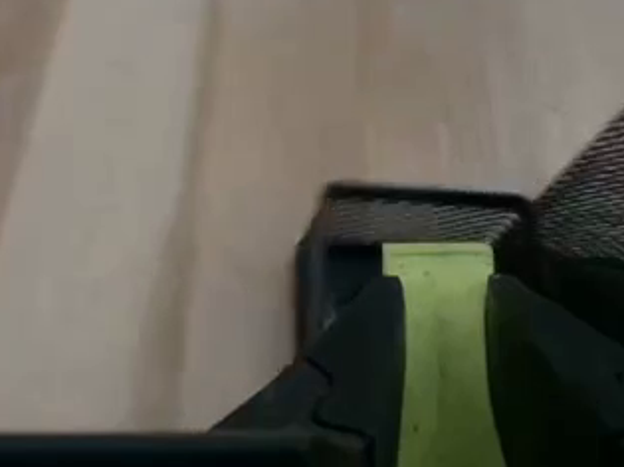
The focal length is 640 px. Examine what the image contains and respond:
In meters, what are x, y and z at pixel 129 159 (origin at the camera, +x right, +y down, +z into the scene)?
(-0.049, -0.020, 0.179)

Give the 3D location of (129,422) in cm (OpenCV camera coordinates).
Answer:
(-4.0, 4.2, 15.1)

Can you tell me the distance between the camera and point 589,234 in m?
0.131

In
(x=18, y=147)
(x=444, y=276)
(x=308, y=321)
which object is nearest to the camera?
(x=444, y=276)

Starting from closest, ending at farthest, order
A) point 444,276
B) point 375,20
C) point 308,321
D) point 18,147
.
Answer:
1. point 444,276
2. point 308,321
3. point 18,147
4. point 375,20

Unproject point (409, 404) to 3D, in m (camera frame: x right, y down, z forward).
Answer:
(0.014, 0.025, 0.094)

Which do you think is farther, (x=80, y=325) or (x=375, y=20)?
(x=375, y=20)

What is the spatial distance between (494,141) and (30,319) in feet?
0.474

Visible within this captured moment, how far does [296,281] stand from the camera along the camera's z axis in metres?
0.173

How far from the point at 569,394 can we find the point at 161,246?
0.410ft

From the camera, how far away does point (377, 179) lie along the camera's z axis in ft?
0.629

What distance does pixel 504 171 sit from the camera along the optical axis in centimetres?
20.3

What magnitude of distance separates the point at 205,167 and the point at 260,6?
0.215ft

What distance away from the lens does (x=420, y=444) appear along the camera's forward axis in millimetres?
93

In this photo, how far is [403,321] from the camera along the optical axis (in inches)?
3.55

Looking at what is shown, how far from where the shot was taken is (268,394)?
0.068 metres

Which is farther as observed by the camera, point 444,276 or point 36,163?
point 36,163

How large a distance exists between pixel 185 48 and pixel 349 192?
81 mm

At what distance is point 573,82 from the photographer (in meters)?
0.227

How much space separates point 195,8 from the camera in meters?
0.206

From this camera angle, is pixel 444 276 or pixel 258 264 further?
pixel 258 264

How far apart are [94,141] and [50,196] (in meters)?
0.019

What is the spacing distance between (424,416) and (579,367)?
3.1 centimetres
